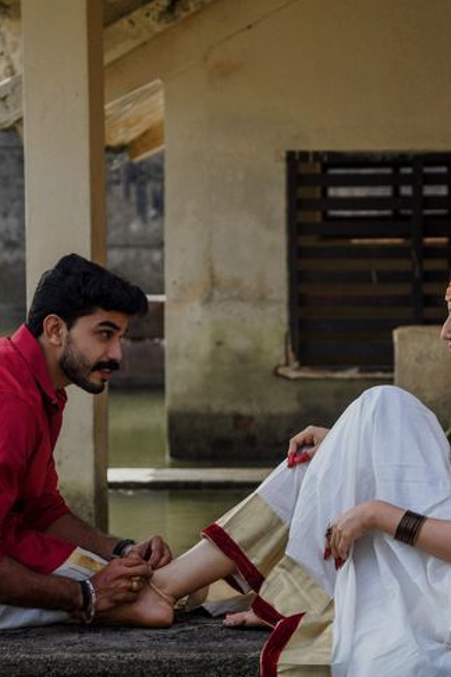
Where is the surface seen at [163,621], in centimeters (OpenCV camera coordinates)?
(-13, 60, 336)

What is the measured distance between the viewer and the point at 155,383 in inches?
571

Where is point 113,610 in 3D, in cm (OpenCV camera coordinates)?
(-24, 58, 338)

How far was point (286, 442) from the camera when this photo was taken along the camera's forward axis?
9.53 metres

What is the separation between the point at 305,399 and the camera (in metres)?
9.51

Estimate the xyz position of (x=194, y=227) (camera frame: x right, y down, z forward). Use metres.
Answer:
(-0.19, -0.67, 9.56)

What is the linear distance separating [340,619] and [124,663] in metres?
0.43

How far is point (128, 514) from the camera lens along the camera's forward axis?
7968 millimetres

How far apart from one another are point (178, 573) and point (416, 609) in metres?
0.60

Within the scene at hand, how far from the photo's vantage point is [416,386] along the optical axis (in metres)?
8.56

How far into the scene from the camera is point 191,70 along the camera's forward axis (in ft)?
30.7

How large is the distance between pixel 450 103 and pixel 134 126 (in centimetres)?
309

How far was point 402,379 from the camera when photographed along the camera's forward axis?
8597 mm

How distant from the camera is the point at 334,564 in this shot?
3171 mm

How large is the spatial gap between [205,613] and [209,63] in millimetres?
6257

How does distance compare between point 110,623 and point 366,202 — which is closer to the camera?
point 110,623

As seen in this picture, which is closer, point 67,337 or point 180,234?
point 67,337

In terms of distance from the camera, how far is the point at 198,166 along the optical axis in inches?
375

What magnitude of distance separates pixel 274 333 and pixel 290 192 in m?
0.86

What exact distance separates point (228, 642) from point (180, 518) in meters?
4.66
